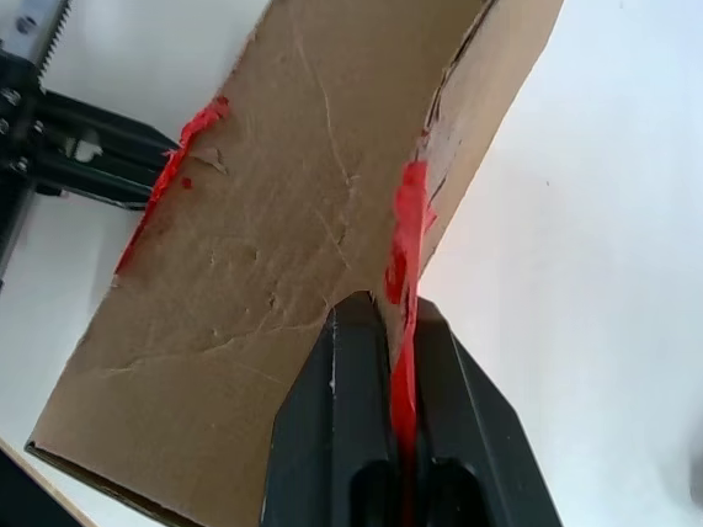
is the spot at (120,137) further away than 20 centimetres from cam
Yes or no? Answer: No
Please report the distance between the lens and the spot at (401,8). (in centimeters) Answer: 11.5 centimetres
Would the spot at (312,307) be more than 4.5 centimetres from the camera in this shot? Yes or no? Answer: Yes
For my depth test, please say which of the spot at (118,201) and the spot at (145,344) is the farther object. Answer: The spot at (118,201)
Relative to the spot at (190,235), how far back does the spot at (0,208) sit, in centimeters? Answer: 6.7 centimetres
